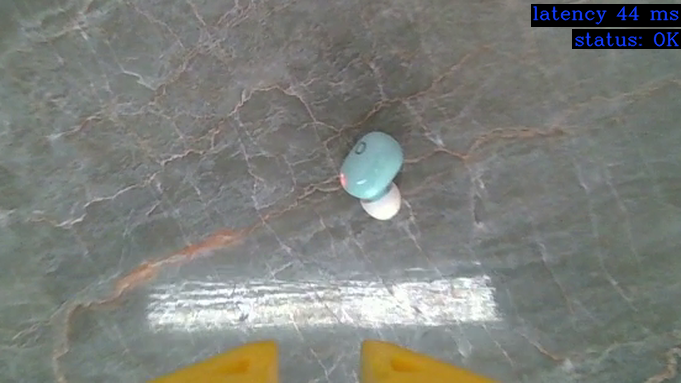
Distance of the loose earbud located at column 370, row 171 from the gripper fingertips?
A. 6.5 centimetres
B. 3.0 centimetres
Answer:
A.
